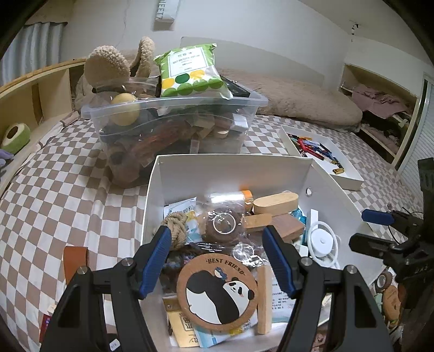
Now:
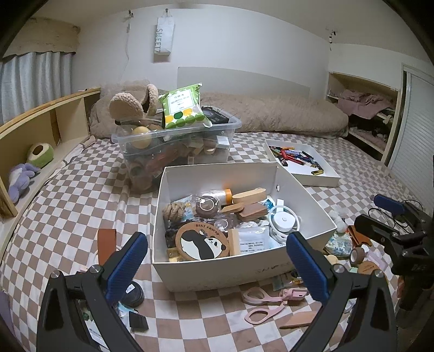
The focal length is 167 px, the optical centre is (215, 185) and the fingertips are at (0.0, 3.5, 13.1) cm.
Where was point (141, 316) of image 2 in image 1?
out of view
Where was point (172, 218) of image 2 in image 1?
[170, 246]
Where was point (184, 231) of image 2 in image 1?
[192, 275]
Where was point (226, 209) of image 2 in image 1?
[247, 225]
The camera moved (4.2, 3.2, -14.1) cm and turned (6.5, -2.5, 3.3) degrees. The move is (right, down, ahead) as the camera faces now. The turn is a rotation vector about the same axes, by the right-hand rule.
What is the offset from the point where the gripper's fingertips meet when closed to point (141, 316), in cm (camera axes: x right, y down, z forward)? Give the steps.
In image 1: out of view, so can't triangulate
Depth ≈ 18.6 cm
Right of the camera ≈ -11.8 cm
Down from the camera ≈ 20.9 cm
Offset = (right, down, depth) − fingertips = (-11.8, 20.9, 18.6) − (0.0, 3.5, 13.1) = (-11.8, 17.4, 5.5) cm
If I closed now, would that point be between the fingertips? no
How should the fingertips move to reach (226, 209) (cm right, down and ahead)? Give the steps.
In image 1: (247, 225)
Lens distortion: small
Corrected for the turn = (247, 225) rotated by (-6.5, 2.5, -3.3) degrees = (259, 244)
Parallax in y = 244 − 209 = 35 px
Pixels from centre = 244 − 185 = 59 px
Depth = (focal length × move down − pixels from centre × move ahead) / parallax = (167 × 3.2 − 59 × (-14.1)) / 35 = (534.4 − (-831.9)) / 35 = 1366.3 / 35 = 39.0 cm
Right of the camera ≈ 2.5 cm
Down from the camera ≈ 5.8 cm
Offset = (right, down, depth) − fingertips = (2.5, 5.8, 39.0) − (0.0, 3.5, 13.1) = (2.5, 2.3, 25.9) cm
If I closed now, would that point be between the fingertips? no
